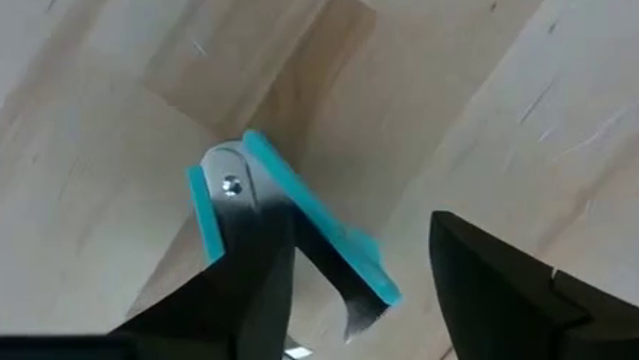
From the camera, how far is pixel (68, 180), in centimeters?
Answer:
~12.6 centimeters
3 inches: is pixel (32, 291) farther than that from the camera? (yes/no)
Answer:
yes
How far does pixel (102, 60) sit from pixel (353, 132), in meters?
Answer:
~0.065 meters
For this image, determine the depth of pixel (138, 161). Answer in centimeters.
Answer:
~12.4 centimeters
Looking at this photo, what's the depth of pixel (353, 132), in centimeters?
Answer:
~12.2 centimeters
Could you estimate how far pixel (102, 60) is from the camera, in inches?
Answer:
~4.6 inches
